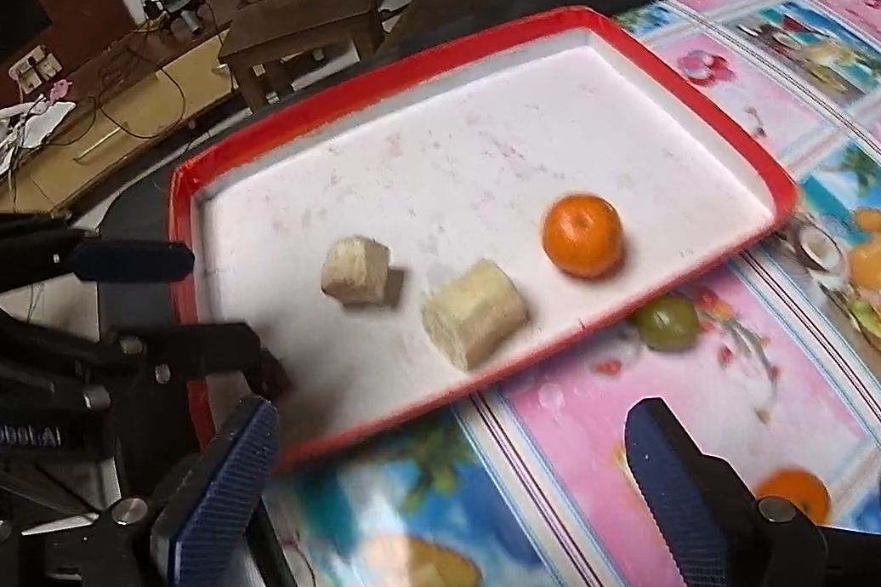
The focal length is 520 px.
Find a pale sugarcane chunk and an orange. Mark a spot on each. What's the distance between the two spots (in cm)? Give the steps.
Pale sugarcane chunk: pixel (480, 309), depth ≈ 20.8 cm
Orange: pixel (584, 236), depth ≈ 21.6 cm
Offset across the image ≈ 5.4 cm
Depth offset = 21.6 - 20.8 = 0.8 cm
Straight-line distance = sqrt(offset across the image^2 + depth offset^2) = sqrt(5.4^2 + 0.8^2) = 5.5 cm
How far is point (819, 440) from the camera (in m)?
0.175
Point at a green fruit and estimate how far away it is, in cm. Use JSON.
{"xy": [669, 324], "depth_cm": 20.3}
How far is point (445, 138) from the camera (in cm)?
30.5
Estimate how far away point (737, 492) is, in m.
0.074
